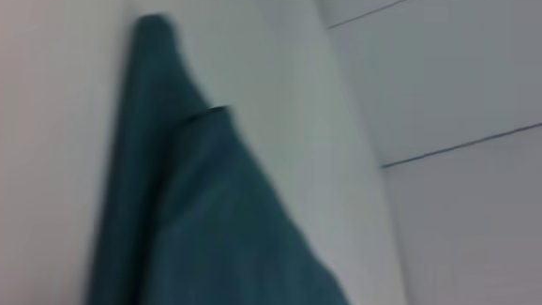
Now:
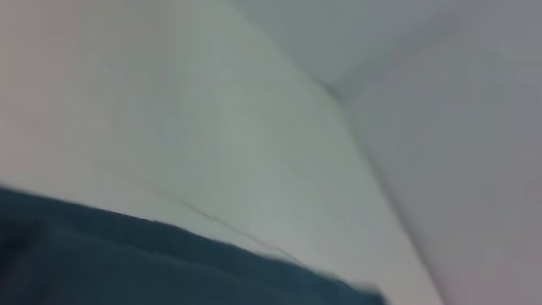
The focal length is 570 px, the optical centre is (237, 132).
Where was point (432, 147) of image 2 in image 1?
[459, 241]
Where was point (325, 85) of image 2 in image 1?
[376, 148]
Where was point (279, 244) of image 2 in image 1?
[322, 247]
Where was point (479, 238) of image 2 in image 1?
out of view
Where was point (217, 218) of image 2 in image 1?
[286, 193]
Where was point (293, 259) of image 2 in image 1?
[329, 266]
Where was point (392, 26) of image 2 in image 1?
[459, 117]
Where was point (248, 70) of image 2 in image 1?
[327, 97]
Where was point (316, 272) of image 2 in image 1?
[342, 289]
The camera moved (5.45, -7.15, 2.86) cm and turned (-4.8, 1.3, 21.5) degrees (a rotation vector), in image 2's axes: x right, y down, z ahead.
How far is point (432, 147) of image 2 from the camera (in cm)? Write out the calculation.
In image 1: (459, 241)
Lens distortion: small
With the camera's turn undone = (459, 241) rotated by (4.8, -1.3, -21.5) degrees = (458, 108)
Shift in y = 108 - 147 = -39 px
Pixels from centre = 108 - 132 = -24 px
Depth = (focal length * move down - pixels from centre * move ahead) / shift = (570 * (-7.15) - (-24) * 2.86) / (-39) = (-4075.5 - (-68.64)) / (-39) = -4006.86 / (-39) = 102.7 cm
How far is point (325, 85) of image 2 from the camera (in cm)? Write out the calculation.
In image 1: (376, 148)
Lens distortion: small
With the camera's turn undone = (376, 148) rotated by (4.8, -1.3, -21.5) degrees = (351, 52)
Shift in y = 52 - 85 = -33 px
Pixels from centre = 52 - 132 = -80 px
Depth = (focal length * move down - pixels from centre * move ahead) / shift = (570 * (-7.15) - (-80) * 2.86) / (-33) = (-4075.5 - (-228.8)) / (-33) = -3846.7 / (-33) = 116.6 cm
